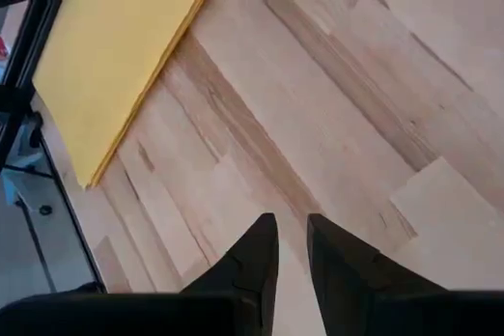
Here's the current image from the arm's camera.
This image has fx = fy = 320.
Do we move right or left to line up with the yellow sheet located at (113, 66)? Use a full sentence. In this image, the yellow sheet located at (113, 66) sits on the gripper's left.
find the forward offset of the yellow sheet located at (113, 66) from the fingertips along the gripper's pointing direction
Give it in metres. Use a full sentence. The gripper's remaining advance to be level with the yellow sheet located at (113, 66) is 0.303m.
